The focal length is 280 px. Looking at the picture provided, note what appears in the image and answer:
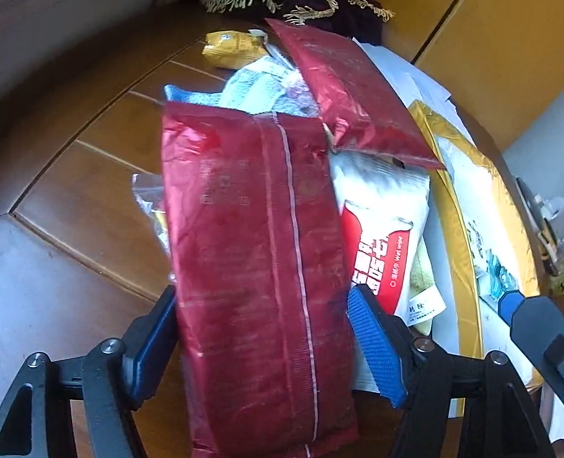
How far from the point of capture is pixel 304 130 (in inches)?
5.23

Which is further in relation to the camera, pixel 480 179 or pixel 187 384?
pixel 480 179

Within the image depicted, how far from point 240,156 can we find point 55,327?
4.55 inches

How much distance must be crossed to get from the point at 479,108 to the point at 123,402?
87.2cm

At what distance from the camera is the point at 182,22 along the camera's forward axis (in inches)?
10.31

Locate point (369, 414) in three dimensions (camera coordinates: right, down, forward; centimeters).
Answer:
(5.1, 10.6, 12.9)

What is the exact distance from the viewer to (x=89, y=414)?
0.04 metres

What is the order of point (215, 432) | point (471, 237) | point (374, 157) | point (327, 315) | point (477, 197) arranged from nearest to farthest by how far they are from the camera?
point (215, 432) → point (327, 315) → point (374, 157) → point (471, 237) → point (477, 197)

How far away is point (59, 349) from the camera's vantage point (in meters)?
0.09

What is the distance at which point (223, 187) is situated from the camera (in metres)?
0.11

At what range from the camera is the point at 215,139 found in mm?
112

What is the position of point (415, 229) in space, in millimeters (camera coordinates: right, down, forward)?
(71, 1, 137)

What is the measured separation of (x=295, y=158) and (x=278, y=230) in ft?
0.12

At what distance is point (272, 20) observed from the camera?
0.19 m

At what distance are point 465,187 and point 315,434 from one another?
12.97 inches

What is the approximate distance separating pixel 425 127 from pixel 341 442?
24.7 cm

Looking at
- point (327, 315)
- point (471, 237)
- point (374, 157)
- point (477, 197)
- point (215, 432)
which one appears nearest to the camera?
point (215, 432)

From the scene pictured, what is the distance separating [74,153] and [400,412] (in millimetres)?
256

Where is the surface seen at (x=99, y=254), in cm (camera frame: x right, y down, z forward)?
(-8.9, 1.4, 11.7)

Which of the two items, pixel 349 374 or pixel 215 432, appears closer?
pixel 215 432

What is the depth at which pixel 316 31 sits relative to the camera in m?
0.19

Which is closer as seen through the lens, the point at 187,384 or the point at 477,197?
the point at 187,384

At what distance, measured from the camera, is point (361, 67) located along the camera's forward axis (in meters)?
0.17
